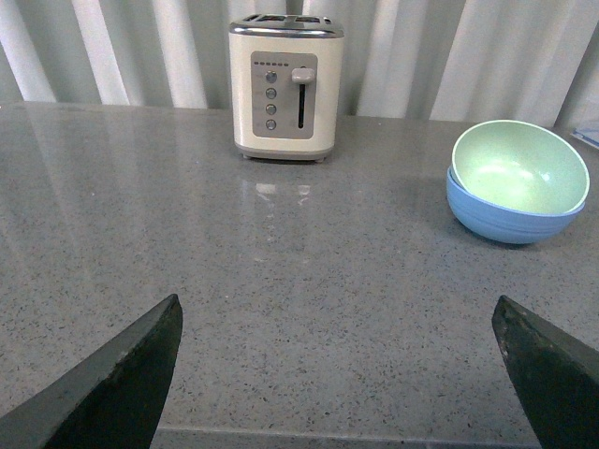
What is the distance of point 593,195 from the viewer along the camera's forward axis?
511mm

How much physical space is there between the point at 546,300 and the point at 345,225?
20.2 cm

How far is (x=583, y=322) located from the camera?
1.014 ft

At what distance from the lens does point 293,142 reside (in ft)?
1.74

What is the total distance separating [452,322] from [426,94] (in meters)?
0.62

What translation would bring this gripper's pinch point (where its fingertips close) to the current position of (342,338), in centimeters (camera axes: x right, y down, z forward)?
(2.4, 6.1, 18.3)

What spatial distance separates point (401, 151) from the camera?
2.081ft

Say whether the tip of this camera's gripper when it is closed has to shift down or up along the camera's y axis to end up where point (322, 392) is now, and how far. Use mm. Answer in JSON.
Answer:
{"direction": "down", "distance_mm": 86}

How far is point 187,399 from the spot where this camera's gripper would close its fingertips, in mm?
181

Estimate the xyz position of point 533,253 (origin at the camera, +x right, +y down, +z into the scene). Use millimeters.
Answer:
(247, 24, 391)

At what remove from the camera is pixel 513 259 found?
380mm

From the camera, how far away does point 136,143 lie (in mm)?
622

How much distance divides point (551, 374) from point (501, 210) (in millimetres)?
307

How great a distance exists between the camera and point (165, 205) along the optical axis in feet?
1.46

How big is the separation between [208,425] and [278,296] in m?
0.12

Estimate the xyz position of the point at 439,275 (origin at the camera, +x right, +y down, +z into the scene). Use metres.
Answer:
(0.133, 0.043, 0.353)

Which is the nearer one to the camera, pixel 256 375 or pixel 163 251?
pixel 256 375

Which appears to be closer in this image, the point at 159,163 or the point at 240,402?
the point at 240,402

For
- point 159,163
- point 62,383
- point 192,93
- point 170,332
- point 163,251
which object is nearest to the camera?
point 62,383

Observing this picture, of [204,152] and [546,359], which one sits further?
[204,152]

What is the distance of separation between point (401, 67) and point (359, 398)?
26.57 inches

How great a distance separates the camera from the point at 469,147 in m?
0.43

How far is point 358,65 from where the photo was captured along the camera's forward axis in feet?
2.48

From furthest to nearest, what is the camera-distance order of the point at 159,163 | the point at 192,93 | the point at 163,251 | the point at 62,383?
the point at 192,93
the point at 159,163
the point at 163,251
the point at 62,383

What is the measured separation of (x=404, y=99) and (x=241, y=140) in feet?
1.34

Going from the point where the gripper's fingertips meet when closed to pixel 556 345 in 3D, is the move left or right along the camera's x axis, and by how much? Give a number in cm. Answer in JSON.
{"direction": "right", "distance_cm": 4.6}

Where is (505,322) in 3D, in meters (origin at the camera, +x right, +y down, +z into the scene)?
(0.053, 0.024, 0.096)
